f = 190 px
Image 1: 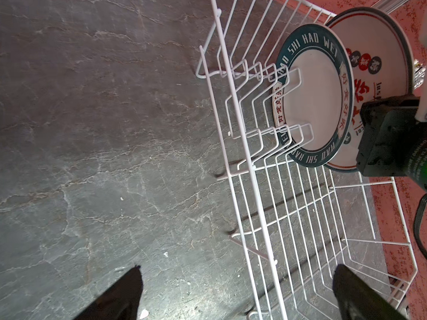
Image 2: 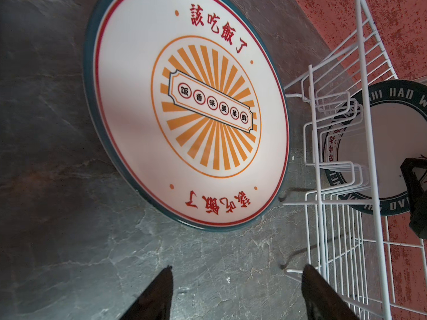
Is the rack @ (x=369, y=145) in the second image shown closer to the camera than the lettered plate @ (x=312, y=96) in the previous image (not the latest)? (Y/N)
Y

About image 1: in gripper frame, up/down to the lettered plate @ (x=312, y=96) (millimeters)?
up 47 mm

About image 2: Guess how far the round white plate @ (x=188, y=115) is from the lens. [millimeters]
163 mm

